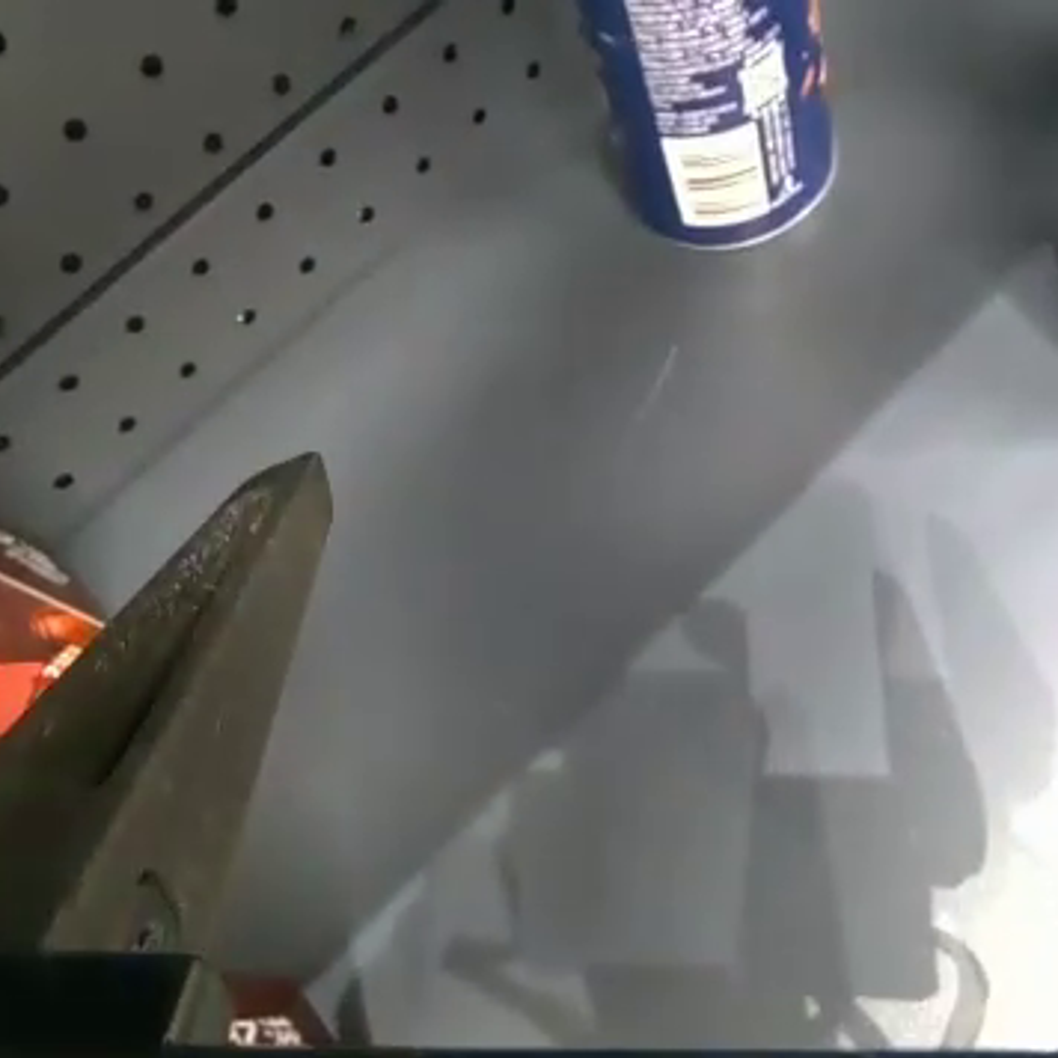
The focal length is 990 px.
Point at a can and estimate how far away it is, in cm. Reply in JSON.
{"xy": [711, 69], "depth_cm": 23.2}
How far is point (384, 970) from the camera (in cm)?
22.1
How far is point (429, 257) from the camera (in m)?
0.313
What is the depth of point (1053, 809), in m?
0.206
